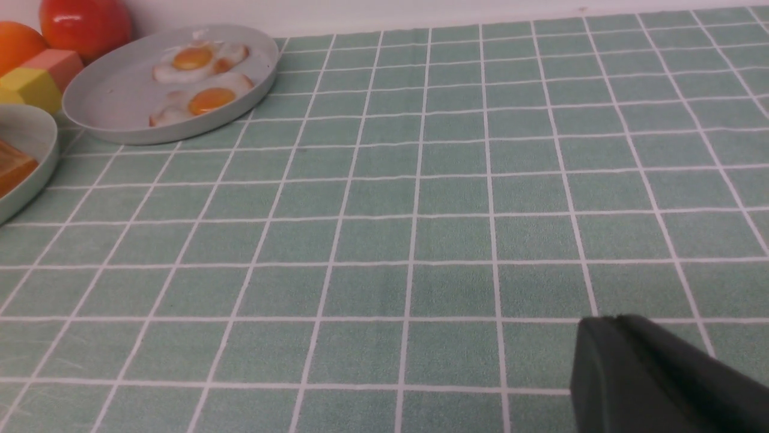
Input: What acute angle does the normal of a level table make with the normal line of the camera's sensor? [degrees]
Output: 48
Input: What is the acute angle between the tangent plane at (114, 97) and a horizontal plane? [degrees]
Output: 5
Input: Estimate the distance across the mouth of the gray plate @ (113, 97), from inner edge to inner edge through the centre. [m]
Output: 0.18
